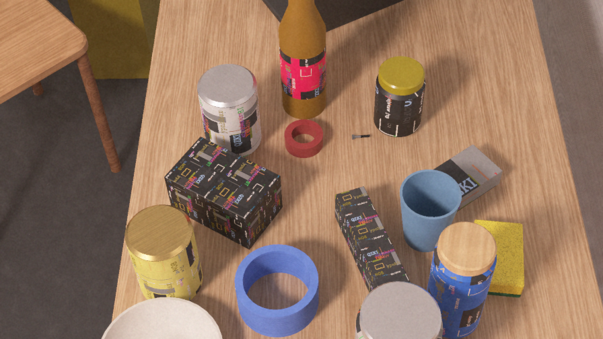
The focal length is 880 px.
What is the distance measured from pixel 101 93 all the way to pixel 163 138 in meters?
1.371

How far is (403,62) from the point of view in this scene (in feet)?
3.673

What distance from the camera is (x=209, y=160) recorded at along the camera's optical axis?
1069 mm

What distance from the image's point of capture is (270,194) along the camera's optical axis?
1050 millimetres

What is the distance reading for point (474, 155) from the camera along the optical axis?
111.4 centimetres

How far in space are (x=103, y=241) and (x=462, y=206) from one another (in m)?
1.293

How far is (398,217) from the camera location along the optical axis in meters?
1.093

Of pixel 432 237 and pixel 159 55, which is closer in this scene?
pixel 432 237

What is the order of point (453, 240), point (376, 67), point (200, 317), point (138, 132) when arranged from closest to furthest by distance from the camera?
point (453, 240), point (200, 317), point (376, 67), point (138, 132)

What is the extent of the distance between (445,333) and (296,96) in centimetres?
37.3

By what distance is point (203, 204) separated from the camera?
3.441 feet

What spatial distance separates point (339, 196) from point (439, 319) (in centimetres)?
25.9

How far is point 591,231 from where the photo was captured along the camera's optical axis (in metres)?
1.579

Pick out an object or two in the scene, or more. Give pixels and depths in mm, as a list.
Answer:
- can [230, 108]: 1071 mm
- jar [399, 96]: 1107 mm

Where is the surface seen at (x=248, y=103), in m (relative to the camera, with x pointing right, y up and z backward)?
(-0.065, 0.081, -1.082)

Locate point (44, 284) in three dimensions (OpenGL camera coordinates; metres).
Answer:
(-0.617, -0.277, -2.109)

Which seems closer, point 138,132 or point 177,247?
point 177,247

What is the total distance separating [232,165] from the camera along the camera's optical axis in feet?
3.488
